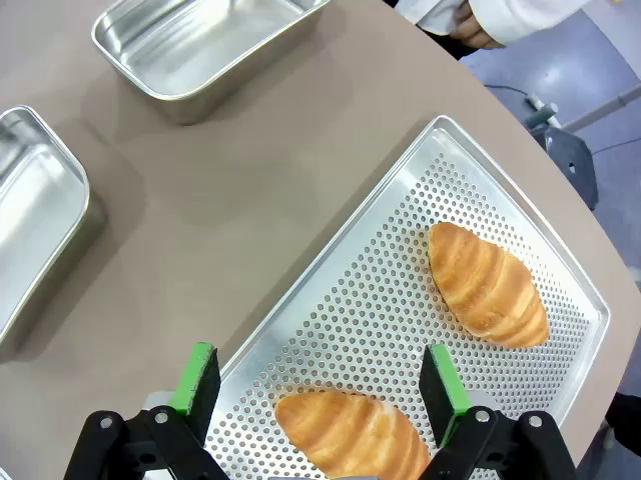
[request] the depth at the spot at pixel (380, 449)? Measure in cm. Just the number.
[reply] 21.1
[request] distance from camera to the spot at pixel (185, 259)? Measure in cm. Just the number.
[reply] 25.1
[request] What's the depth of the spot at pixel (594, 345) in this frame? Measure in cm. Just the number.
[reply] 31.3
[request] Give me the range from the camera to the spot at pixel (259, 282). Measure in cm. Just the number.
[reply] 25.9
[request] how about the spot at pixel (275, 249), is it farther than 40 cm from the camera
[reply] No.
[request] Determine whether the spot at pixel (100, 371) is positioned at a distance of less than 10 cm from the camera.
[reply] No.
